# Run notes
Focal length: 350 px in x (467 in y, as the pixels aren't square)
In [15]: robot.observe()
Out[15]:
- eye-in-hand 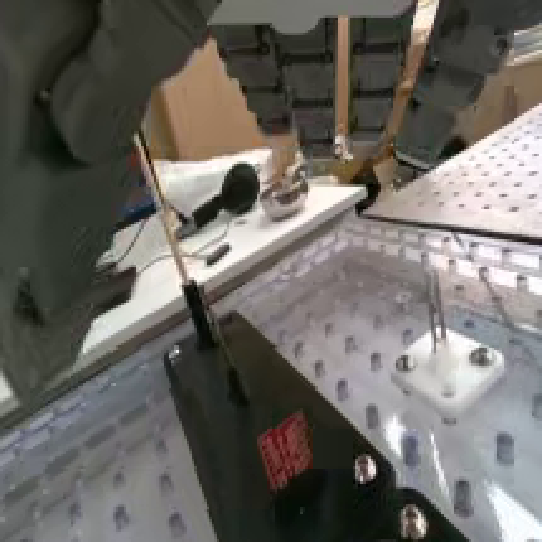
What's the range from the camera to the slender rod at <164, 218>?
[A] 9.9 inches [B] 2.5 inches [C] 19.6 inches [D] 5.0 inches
[A] 9.9 inches
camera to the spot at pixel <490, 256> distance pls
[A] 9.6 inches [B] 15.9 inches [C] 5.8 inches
[A] 9.6 inches
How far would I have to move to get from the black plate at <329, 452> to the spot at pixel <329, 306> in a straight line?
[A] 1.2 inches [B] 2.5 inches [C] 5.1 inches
[C] 5.1 inches
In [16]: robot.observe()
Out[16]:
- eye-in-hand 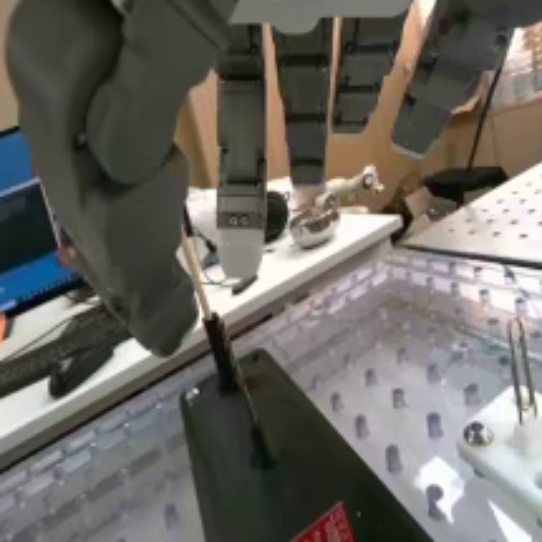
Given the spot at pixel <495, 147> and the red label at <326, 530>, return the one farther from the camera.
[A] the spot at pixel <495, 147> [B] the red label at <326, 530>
[A] the spot at pixel <495, 147>
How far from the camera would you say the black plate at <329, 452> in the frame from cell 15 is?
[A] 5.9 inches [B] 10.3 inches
[A] 5.9 inches
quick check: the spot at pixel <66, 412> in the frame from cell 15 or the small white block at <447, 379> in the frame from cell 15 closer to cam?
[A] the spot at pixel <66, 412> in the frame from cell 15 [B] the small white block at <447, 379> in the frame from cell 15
[B] the small white block at <447, 379> in the frame from cell 15
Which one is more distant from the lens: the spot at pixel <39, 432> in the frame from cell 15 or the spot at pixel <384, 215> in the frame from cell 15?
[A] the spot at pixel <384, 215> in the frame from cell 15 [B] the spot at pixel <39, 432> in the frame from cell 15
[A] the spot at pixel <384, 215> in the frame from cell 15
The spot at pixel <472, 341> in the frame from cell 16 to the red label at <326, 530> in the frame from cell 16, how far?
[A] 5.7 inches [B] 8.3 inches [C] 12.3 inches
[A] 5.7 inches
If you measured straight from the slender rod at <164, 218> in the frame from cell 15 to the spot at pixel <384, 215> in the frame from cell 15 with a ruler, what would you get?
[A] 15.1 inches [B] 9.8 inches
[B] 9.8 inches
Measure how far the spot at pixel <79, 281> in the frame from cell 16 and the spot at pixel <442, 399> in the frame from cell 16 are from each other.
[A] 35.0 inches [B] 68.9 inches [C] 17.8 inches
[A] 35.0 inches
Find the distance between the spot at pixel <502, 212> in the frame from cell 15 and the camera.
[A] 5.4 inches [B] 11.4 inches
[B] 11.4 inches
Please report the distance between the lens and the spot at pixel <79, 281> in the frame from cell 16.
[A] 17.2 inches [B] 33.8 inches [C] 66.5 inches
[B] 33.8 inches
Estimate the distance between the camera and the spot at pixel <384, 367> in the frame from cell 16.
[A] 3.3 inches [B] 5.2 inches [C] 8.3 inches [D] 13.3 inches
[C] 8.3 inches
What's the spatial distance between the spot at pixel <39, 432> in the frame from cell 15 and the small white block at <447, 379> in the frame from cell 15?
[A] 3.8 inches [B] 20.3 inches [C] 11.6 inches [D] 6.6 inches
[C] 11.6 inches
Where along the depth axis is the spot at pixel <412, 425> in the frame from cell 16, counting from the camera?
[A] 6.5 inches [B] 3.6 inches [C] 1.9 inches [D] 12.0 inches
[A] 6.5 inches
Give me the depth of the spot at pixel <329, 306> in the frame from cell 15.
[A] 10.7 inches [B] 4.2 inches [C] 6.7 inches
[A] 10.7 inches
